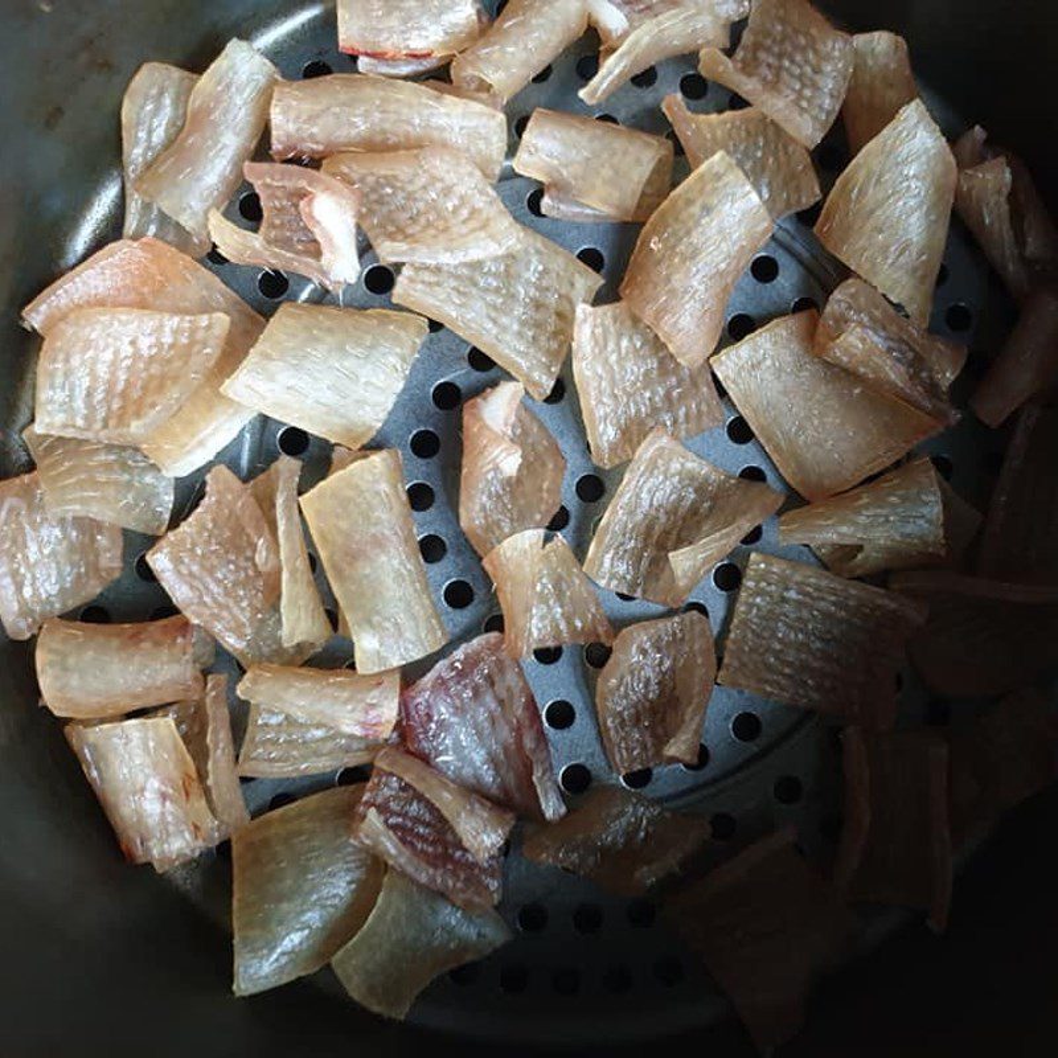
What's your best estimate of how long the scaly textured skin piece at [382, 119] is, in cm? 4.4 cm
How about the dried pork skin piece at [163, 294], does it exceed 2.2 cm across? yes
